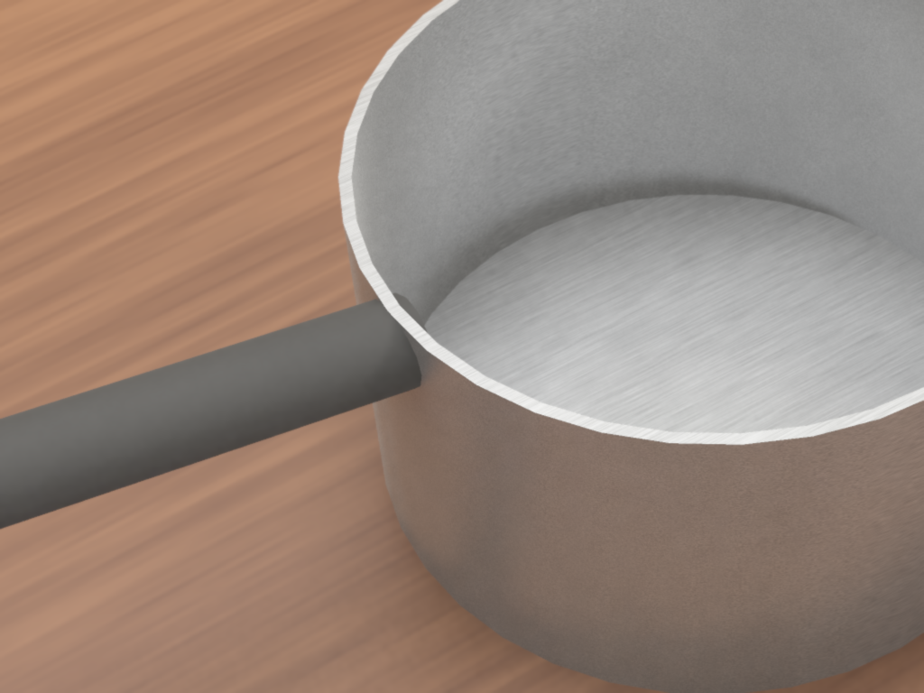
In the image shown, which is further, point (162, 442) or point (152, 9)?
point (152, 9)

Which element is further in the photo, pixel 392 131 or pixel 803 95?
pixel 803 95

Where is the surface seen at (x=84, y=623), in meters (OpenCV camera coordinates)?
(-0.092, 0.067, 0.645)

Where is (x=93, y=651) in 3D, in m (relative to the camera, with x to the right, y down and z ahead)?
(-0.089, 0.074, 0.639)

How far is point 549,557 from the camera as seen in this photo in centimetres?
59.6

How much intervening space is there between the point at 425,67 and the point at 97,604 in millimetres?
154

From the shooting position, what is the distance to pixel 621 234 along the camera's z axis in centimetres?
71.8

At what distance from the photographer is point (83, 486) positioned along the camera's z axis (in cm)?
54.6

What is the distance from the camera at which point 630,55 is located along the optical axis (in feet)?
2.259

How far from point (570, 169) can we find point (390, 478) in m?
0.110

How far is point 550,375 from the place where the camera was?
685 mm

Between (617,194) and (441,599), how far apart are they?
0.138 meters

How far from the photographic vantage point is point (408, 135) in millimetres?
654

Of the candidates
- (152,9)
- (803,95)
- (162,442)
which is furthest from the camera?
(152,9)

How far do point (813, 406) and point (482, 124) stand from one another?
111mm

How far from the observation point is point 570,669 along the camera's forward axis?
628 millimetres

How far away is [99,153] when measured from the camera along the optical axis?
755 millimetres

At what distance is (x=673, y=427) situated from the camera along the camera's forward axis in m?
0.671

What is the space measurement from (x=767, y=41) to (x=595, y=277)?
78 millimetres

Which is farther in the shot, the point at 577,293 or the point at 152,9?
the point at 152,9

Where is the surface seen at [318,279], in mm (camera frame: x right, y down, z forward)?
(-39, -18, 718)

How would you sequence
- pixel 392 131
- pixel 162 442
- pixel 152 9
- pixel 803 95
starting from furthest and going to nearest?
pixel 152 9 > pixel 803 95 > pixel 392 131 > pixel 162 442

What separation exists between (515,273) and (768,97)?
0.268ft
